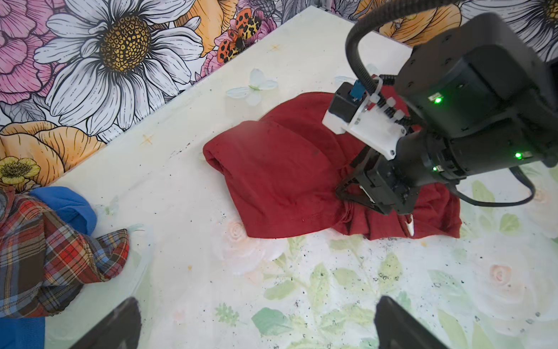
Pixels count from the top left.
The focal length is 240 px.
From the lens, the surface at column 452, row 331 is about 318 mm away.
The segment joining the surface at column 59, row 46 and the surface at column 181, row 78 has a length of 225 mm.
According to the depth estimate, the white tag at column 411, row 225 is 363 mm from the camera.
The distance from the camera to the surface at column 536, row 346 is 312 mm.
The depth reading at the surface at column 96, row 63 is 399 mm.
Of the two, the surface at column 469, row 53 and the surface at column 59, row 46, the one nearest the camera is the surface at column 469, row 53.
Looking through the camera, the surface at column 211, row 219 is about 391 mm away.
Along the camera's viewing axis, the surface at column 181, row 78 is 540 mm out.
